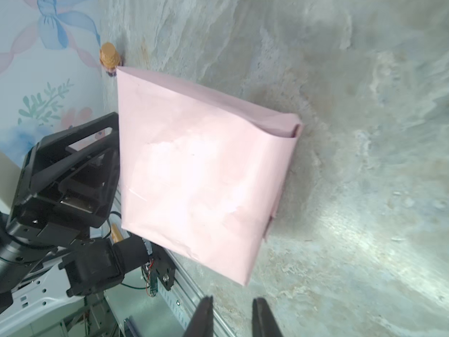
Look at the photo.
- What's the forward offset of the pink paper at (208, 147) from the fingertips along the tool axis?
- 9.5 centimetres
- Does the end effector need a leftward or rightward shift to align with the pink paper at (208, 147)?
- left
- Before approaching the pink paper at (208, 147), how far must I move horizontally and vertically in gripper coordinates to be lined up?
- left 1.4 centimetres, up 2.7 centimetres
